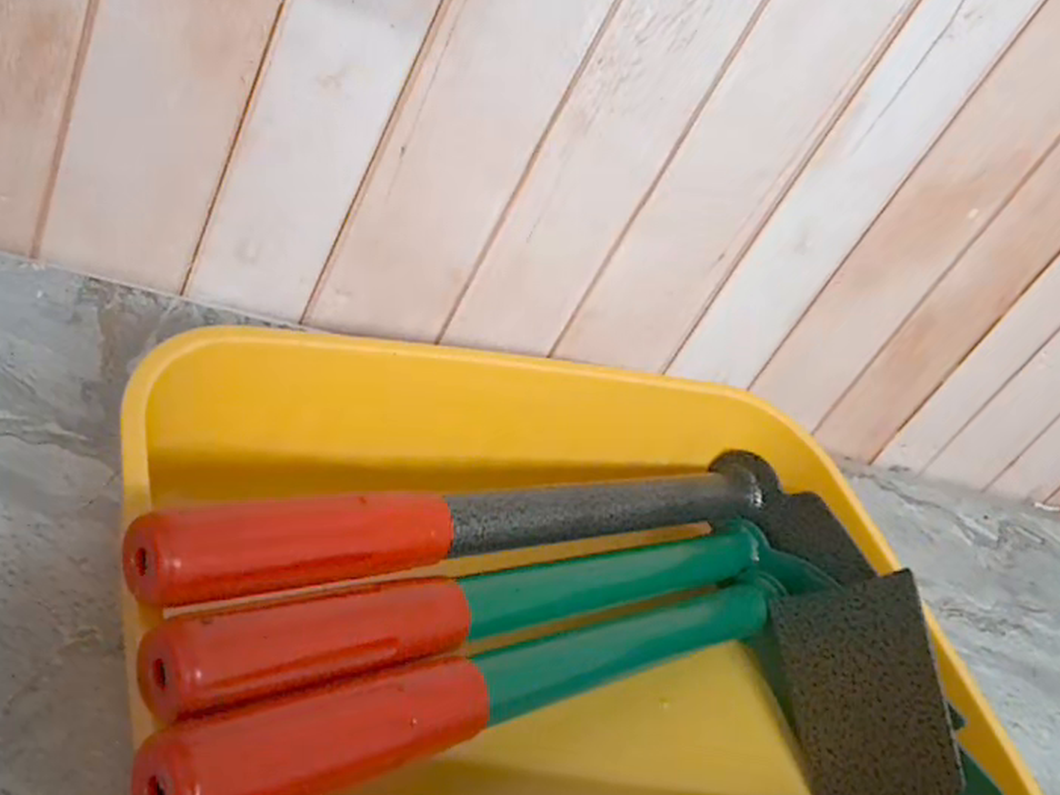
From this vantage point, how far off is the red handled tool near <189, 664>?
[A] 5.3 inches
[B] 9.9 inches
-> [B]
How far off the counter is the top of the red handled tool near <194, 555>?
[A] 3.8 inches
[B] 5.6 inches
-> [A]
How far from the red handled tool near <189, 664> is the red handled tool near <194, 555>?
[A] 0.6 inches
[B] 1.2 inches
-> [B]
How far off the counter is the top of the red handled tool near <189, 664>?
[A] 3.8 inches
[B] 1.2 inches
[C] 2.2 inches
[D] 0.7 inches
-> [A]
